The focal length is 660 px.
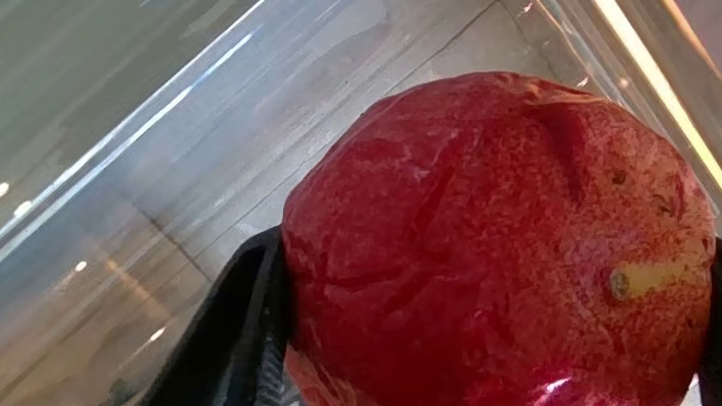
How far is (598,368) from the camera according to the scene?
85 millimetres

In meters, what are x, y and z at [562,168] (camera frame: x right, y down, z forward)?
(0.029, -0.005, 0.092)

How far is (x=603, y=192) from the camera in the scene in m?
0.091

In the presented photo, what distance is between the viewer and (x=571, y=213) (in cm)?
8.9

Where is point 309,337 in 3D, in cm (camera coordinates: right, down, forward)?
(-0.8, 2.1, 10.0)

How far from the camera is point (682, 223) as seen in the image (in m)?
0.094

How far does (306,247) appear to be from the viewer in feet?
0.330

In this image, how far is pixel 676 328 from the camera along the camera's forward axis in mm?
90

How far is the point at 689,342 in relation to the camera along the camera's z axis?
9.2 cm

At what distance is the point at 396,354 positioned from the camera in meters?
0.089

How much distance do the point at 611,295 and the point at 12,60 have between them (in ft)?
0.635

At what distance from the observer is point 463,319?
8.5 centimetres

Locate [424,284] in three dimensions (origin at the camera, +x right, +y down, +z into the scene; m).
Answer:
(0.009, 0.011, 0.088)
